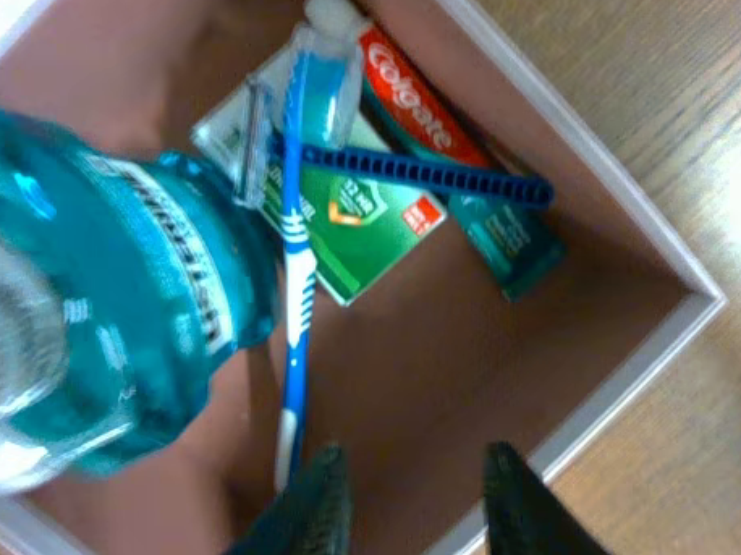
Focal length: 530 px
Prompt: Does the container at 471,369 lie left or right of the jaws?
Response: right

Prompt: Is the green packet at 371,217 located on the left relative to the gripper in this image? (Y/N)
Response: Y

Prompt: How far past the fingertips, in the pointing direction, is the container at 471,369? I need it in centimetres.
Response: approximately 12.9 centimetres

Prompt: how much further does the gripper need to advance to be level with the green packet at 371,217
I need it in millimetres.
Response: approximately 124 millimetres

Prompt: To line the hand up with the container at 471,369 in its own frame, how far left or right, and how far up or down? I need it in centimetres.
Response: right 2.4 centimetres / down 6.9 centimetres

